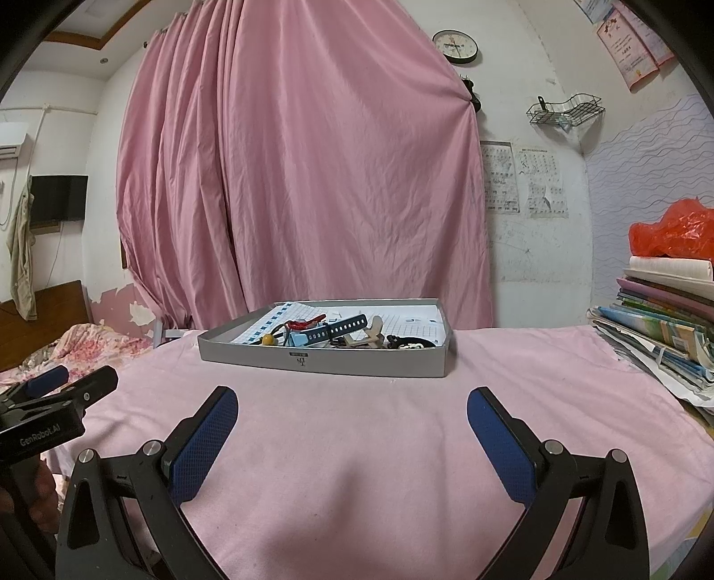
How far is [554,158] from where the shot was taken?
2.352 ft

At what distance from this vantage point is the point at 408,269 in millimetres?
873

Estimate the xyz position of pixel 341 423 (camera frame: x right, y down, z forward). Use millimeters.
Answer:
(-10, 94, 215)

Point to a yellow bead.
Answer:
(267,339)

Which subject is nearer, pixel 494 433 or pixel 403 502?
pixel 494 433

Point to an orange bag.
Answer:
(674,234)

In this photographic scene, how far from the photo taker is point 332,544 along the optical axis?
10.4 cm

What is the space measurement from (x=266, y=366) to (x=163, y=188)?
125.5 centimetres

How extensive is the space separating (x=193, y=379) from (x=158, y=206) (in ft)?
3.85

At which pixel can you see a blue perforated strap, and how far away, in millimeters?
(344, 329), 341 millimeters

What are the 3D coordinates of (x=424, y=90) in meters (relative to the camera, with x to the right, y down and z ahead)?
(0.248, -0.762, 0.695)

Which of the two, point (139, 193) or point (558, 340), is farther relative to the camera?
point (139, 193)

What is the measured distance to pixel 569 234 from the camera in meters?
0.78

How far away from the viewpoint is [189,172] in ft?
2.81

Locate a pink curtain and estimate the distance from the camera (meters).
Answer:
[313, 179], 0.899 meters

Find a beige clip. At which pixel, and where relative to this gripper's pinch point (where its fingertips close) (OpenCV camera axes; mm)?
[375,333], offset (27, -10, 207)

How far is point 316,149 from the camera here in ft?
2.82

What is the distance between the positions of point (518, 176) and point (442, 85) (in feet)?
1.40

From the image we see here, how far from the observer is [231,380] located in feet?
0.99

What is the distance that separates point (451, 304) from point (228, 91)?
125.3 centimetres

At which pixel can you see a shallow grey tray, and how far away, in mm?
(357,362), 291 mm

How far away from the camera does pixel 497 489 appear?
123 mm

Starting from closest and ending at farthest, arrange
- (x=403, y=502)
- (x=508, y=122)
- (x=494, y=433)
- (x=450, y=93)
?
(x=494, y=433) → (x=403, y=502) → (x=450, y=93) → (x=508, y=122)
